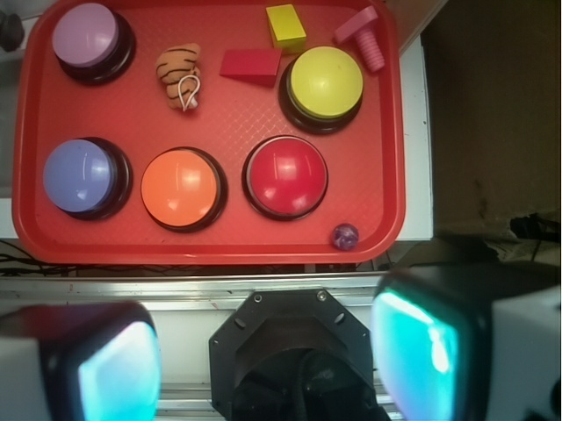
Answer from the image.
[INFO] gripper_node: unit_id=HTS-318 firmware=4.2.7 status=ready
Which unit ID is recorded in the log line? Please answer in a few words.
The unit ID is HTS-318.

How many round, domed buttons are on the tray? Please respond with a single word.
Five

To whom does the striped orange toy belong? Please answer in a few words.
The photo cannot show its owner.

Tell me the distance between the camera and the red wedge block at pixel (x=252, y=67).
Roughly 28.9 cm from the viewpoint.

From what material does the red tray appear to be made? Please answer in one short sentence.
The red tray appears to be made of plastic.

